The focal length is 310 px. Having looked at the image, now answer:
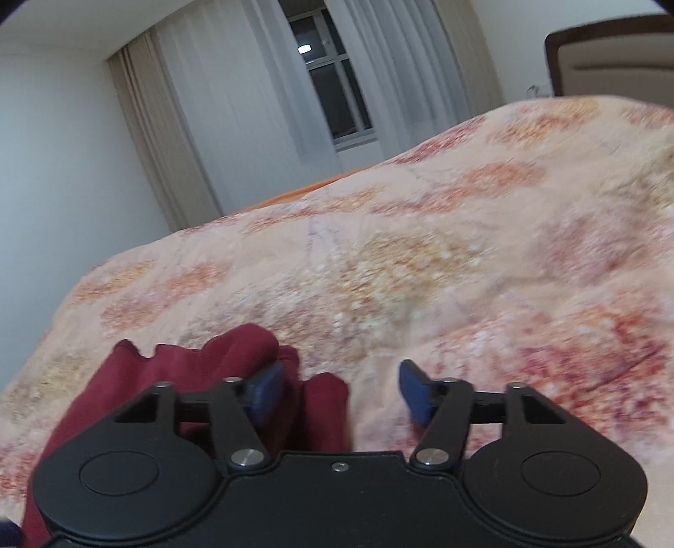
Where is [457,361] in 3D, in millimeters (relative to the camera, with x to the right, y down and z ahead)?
(71, 43, 181)

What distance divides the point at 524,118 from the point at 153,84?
2.880m

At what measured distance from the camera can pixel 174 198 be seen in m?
2.467

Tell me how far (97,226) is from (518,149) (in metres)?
2.355

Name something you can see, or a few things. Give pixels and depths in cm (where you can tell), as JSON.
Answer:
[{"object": "bedspread", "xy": [421, 253], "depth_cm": 29.6}, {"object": "window", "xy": [333, 84]}, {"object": "sweatshirt", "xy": [181, 374]}]

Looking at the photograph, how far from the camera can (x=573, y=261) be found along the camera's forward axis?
220mm

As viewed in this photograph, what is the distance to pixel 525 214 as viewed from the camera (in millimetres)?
293

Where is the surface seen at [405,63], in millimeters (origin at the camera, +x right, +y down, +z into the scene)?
(514, -1828, 2016)

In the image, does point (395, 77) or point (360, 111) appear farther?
point (360, 111)

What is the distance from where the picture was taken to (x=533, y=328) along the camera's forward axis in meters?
0.179

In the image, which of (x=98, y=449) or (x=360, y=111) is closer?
(x=98, y=449)

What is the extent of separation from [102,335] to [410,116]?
254.4 cm

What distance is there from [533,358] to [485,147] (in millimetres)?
512

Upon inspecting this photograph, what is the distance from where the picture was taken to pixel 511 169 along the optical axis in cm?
41.8

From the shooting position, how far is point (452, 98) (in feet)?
7.026

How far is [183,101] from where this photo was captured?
2.100 meters

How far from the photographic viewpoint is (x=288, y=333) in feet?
0.893

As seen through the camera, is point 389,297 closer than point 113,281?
Yes
